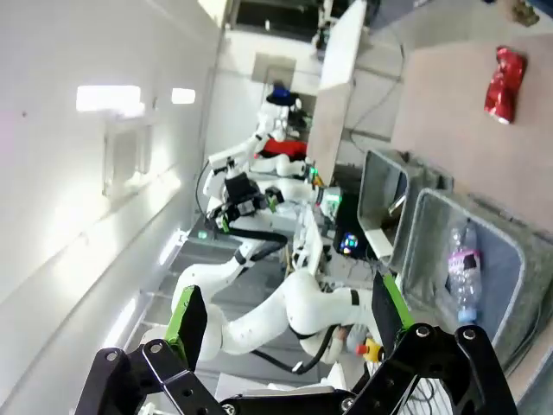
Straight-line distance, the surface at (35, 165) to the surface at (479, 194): 2.16 meters.
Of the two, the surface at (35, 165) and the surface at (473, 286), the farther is the surface at (35, 165).
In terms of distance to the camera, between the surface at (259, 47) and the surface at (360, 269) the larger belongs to the surface at (259, 47).
